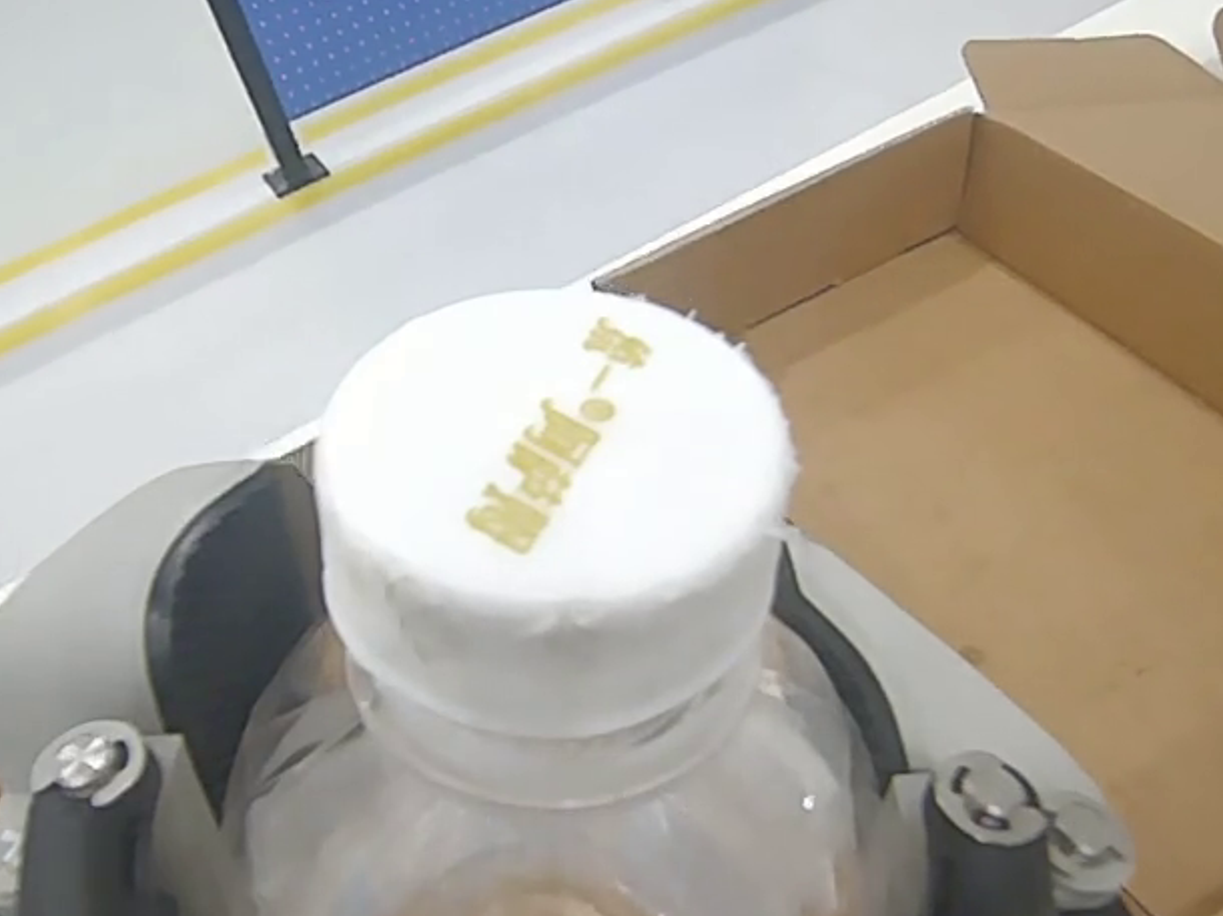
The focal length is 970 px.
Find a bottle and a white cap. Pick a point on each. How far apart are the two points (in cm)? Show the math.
Bottle: pixel (574, 854), depth ≈ 9.1 cm
White cap: pixel (556, 488), depth ≈ 7.8 cm
Gap in the image plane ≈ 3.4 cm
Depth gap = 9.1 − 7.8 = 1.3 cm
Straight-line distance = √(gap in the image plane² + depth gap²) = √(3.4² + 1.3²) = 3.6 cm
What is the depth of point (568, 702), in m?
0.078
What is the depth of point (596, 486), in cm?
7.9
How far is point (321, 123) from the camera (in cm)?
238.9
